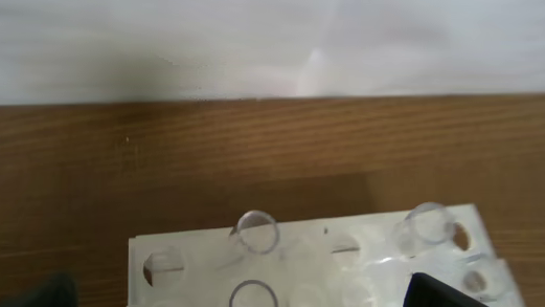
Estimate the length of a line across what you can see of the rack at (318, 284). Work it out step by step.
Actual size ≈ 18.3 cm
Opposite edges: (127, 300), (492, 246)
Apparent size = √((492 − 127)² + (300 − 246)²) = 369 px
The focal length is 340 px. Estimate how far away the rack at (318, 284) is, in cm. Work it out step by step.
Depth = focal length × actual size / apparent size = 340 × 18.3 / 369 = 16.9 cm
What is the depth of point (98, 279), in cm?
22.9
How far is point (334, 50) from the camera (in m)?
0.27
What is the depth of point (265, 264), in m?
0.16
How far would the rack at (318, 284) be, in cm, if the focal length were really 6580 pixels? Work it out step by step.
Depth = focal length × actual size / apparent size = 6580 × 18.3 / 369 = 326.3 cm
